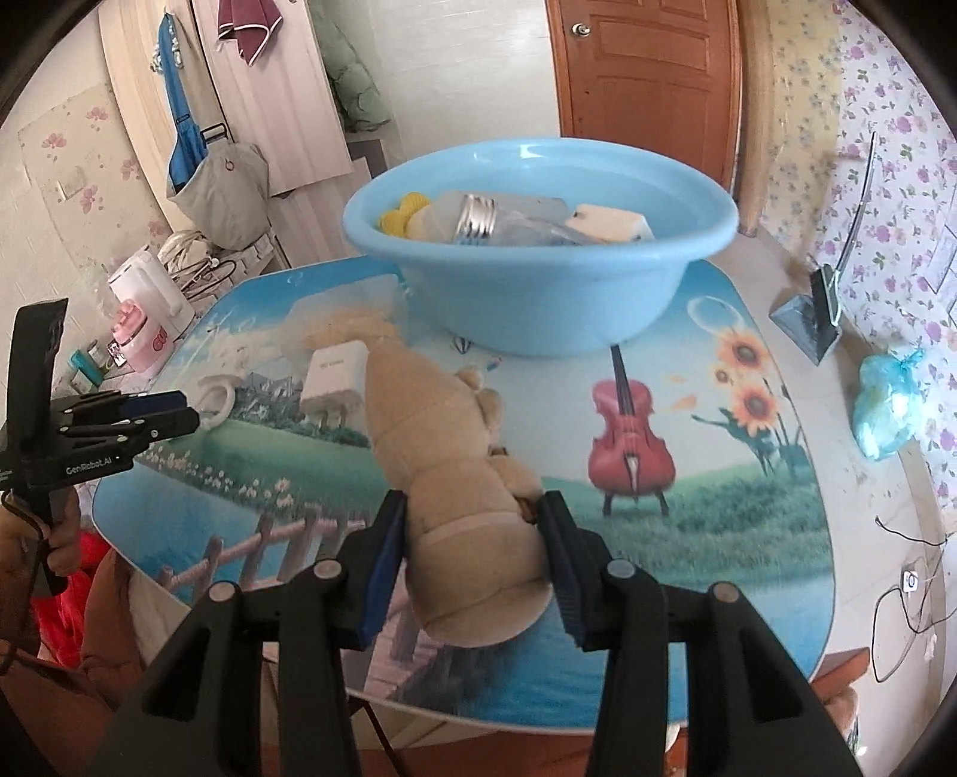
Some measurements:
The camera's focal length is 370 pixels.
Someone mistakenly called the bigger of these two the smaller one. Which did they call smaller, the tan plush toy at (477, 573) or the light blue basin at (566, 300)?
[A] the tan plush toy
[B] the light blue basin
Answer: B
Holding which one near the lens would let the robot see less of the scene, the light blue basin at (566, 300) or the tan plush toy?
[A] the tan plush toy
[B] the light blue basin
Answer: B
